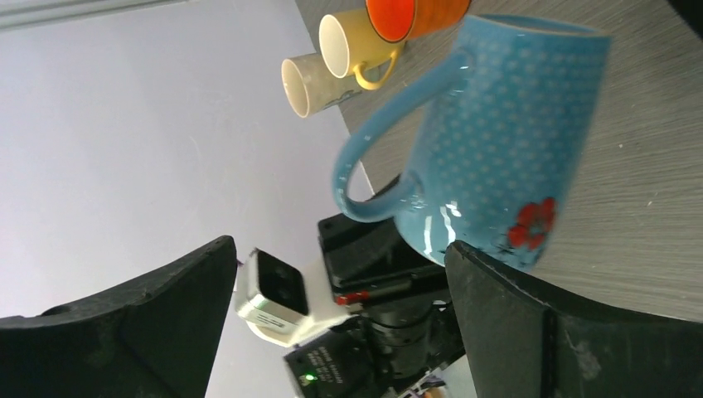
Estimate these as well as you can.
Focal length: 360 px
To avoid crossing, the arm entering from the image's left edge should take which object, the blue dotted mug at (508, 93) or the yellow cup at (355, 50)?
The yellow cup
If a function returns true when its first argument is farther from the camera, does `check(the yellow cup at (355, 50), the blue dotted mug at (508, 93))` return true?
Yes
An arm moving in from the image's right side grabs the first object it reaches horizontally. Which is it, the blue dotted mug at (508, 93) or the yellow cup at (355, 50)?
The blue dotted mug
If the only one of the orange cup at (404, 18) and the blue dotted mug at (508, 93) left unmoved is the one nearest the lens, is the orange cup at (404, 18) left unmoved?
No
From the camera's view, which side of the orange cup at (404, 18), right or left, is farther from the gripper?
Right
